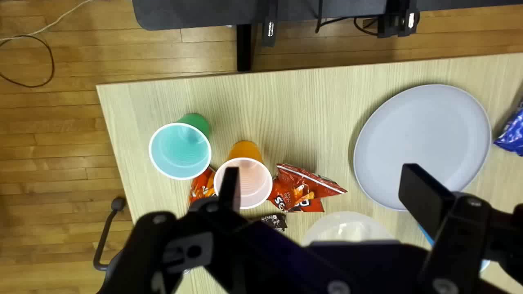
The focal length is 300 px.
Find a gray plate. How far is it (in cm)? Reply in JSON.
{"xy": [425, 134], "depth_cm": 57.7}
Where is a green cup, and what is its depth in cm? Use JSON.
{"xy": [180, 149], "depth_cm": 52.0}
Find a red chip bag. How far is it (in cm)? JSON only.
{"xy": [302, 190], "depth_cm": 55.7}
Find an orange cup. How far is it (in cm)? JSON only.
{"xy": [255, 188], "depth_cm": 52.2}
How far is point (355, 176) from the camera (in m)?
0.594
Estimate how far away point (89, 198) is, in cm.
160.3
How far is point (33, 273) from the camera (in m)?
1.795
